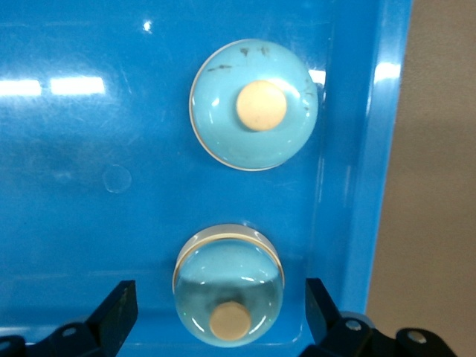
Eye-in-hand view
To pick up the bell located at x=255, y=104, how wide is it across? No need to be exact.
Roughly 6 centimeters.
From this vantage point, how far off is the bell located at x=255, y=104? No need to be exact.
11 centimeters, roughly.
